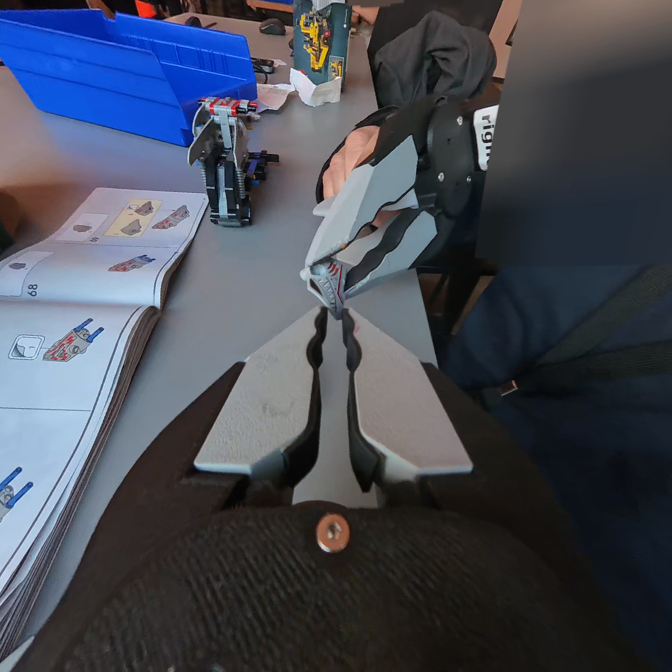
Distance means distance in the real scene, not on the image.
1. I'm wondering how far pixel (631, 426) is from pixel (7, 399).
351 millimeters
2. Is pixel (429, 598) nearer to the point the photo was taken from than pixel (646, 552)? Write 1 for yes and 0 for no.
1
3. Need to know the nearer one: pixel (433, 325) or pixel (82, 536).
Pixel (82, 536)
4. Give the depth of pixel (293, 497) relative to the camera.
161 millimeters
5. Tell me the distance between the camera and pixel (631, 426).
148 millimeters
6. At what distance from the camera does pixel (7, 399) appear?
167 millimeters
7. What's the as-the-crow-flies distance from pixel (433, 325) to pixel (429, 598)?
395 millimeters
